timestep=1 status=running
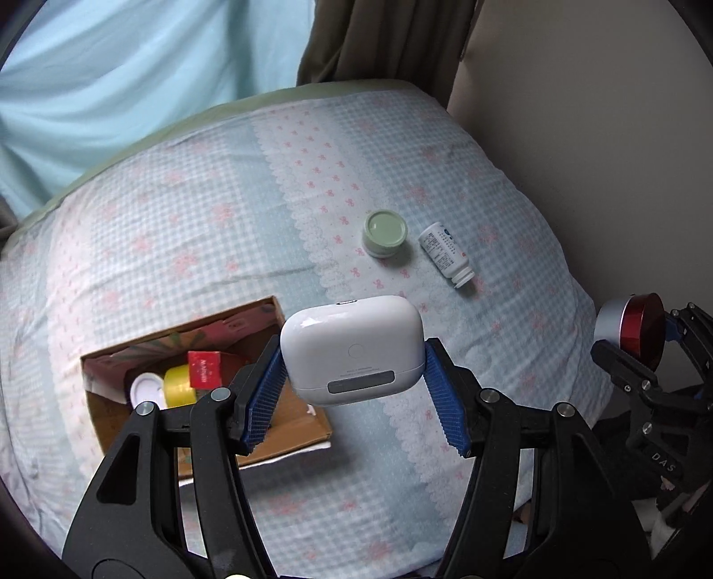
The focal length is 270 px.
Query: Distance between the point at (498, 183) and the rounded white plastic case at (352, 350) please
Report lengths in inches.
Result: 24.0 inches
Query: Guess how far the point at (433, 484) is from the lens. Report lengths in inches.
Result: 11.8 inches
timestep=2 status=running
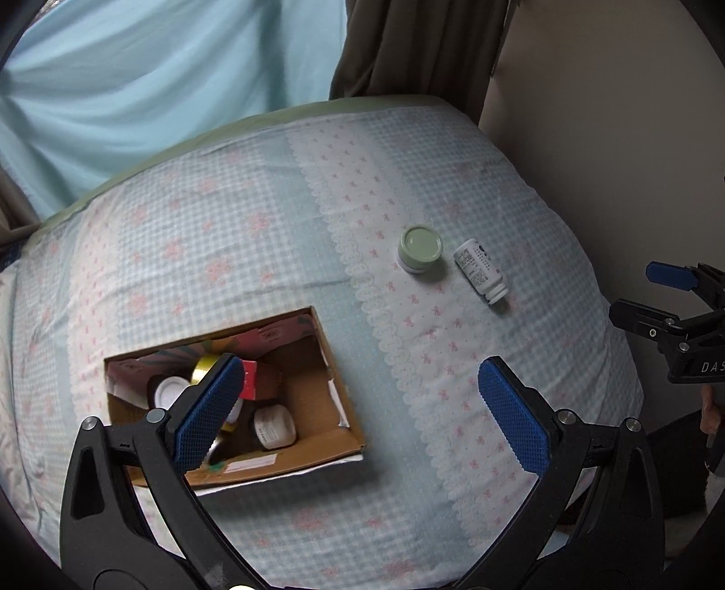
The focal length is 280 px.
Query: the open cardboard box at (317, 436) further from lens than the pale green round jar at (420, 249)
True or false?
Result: false
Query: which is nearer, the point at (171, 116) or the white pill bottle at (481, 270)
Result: the white pill bottle at (481, 270)
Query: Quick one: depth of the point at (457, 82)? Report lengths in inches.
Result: 28.0 inches
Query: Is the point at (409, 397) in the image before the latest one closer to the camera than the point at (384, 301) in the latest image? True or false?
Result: true
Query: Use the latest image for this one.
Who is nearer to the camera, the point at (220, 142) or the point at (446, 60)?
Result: the point at (220, 142)
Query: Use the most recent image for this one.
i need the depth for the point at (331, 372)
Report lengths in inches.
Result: 11.0 inches
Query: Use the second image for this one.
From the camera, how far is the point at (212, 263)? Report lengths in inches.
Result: 16.3 inches
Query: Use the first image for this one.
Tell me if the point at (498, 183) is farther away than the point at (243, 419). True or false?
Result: true
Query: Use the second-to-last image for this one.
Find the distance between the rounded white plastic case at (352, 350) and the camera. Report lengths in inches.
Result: 3.9 inches
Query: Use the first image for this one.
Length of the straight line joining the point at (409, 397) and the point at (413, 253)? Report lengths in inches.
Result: 9.1 inches
